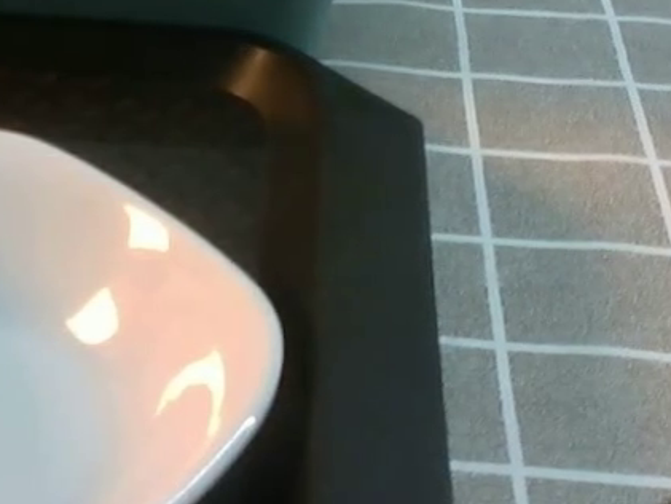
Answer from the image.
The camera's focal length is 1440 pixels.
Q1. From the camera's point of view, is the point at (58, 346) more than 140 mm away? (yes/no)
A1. Yes

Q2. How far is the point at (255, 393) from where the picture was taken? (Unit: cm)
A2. 27.9 cm

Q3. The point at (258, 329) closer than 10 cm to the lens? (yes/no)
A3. No

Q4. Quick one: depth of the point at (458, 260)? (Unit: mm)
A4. 380 mm

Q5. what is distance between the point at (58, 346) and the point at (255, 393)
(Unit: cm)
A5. 6.3 cm

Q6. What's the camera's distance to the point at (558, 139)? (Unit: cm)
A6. 42.4 cm

